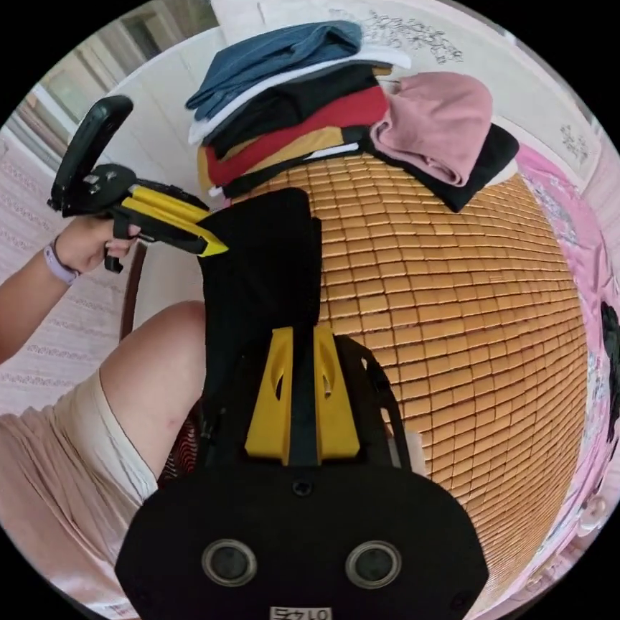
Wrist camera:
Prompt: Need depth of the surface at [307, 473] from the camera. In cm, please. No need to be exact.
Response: roughly 4 cm

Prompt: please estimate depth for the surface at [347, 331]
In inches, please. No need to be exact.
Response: roughly 9 in

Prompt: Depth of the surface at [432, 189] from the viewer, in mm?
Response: roughly 264 mm

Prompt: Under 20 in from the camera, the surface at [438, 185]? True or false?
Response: true

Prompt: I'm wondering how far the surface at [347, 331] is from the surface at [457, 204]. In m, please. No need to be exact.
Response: roughly 0.27 m

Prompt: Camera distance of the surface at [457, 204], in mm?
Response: roughly 248 mm

